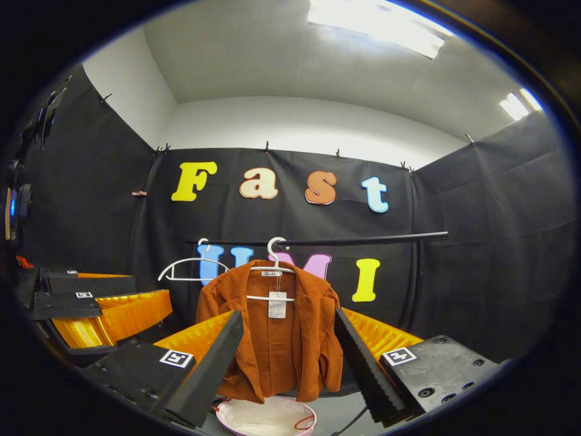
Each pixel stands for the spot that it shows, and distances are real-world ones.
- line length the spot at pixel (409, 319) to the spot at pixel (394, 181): 1.139m.
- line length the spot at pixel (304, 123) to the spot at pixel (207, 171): 1.242m.
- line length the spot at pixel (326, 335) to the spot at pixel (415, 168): 1.695m.
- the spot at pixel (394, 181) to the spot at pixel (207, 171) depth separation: 0.190m.
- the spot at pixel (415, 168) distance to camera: 1.453m.
